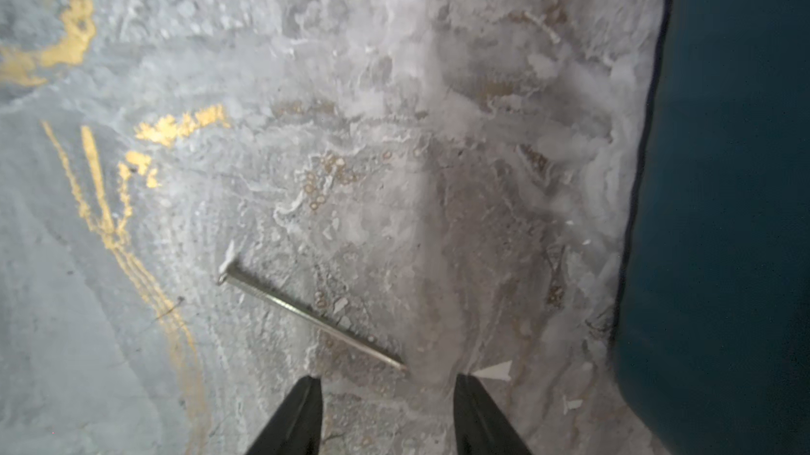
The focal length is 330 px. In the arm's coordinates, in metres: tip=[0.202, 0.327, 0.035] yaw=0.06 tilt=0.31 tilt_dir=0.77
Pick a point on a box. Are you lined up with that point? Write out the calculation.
Box: at (749, 172)
Spot straight below the gripper: (382, 341)
Error right in the image ~ 0.090 m
Error up in the image ~ 0.061 m
Image right, in the arm's axes = (cos(yaw), sin(yaw)) = (cos(0.06), sin(0.06)) = (0.998, 0.060)
Image up, in the arm's axes = (-sin(yaw), cos(yaw)) = (-0.060, 0.998)
Move = error right * image right + error up * image up = 0.090 * (0.998, 0.060) + 0.061 * (-0.060, 0.998) = (0.086, 0.066) m
New position = tip + move = (0.202, 0.327) + (0.086, 0.066) = (0.288, 0.393) m
Distance to move = sqrt(0.086**2 + 0.066**2) = 0.108 m
Lined up (within 0.02 m)? 0.108 >= 0.02, so no
